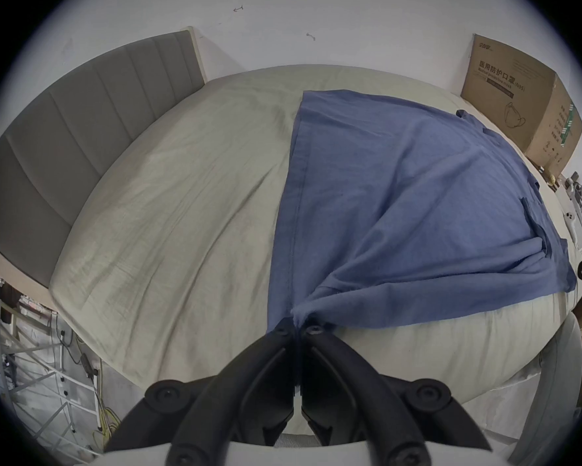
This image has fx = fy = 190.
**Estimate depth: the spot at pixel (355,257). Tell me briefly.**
Its depth is about 14.5 cm.

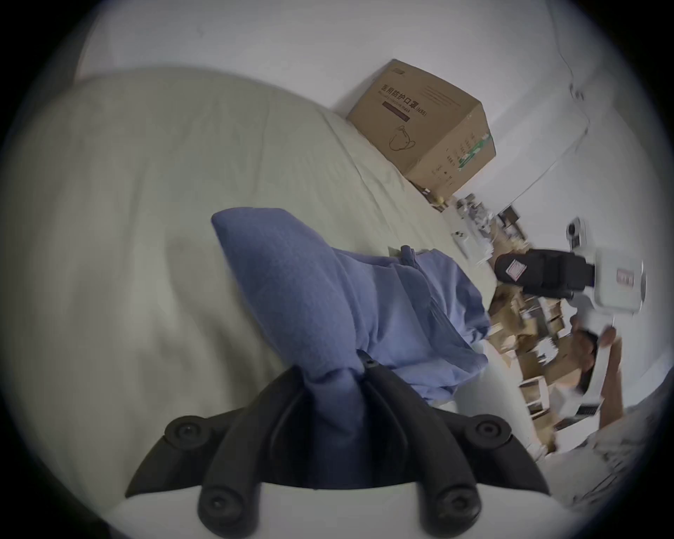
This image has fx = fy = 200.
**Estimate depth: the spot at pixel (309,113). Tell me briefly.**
Its depth is about 54.0 cm.

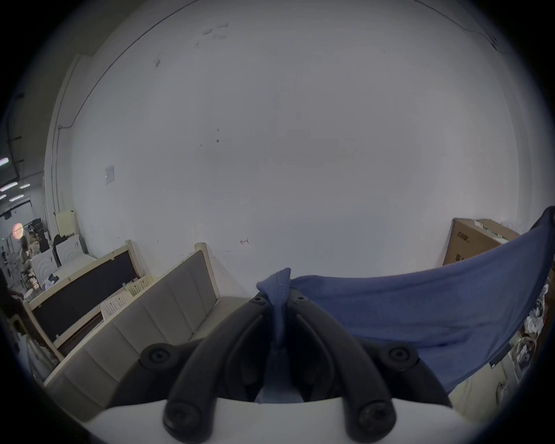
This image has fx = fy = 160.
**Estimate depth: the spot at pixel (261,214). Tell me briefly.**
Its depth is about 80.1 cm.

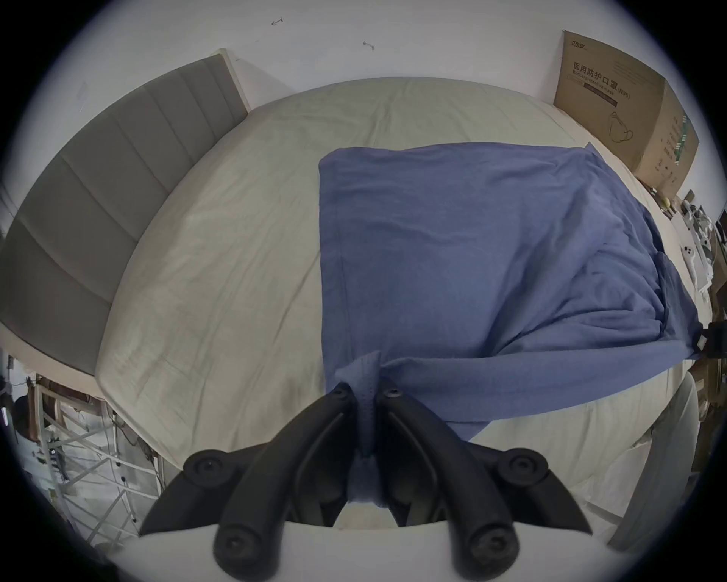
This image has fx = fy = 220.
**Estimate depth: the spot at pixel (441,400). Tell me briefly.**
Its depth is about 11.1 cm.

